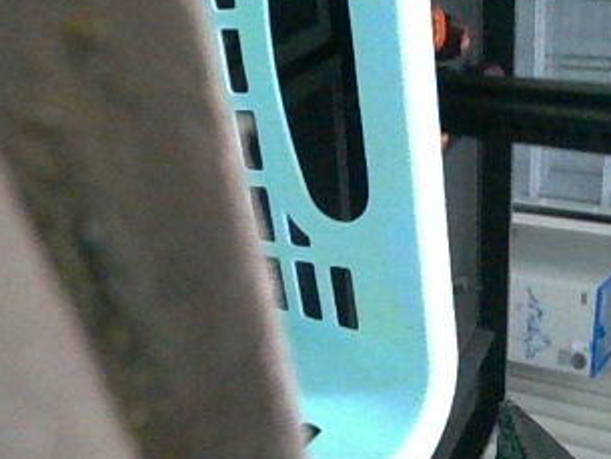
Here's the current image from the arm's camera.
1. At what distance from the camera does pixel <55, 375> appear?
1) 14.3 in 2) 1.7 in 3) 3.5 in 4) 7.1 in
3
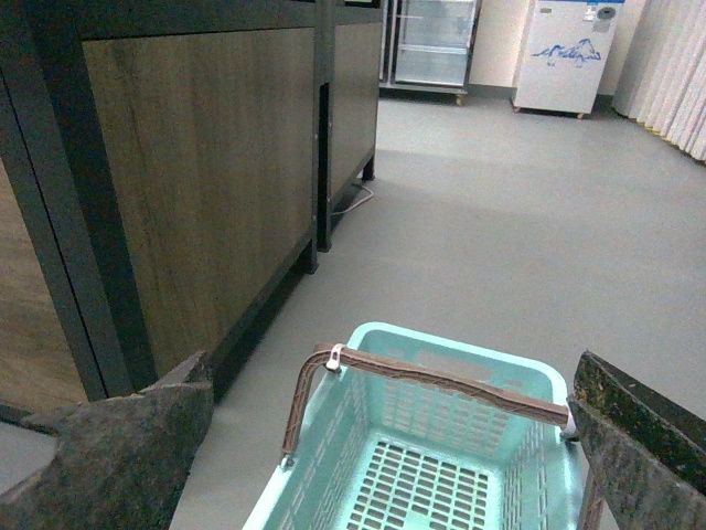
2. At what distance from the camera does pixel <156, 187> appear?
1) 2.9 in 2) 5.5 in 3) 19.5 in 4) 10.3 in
3
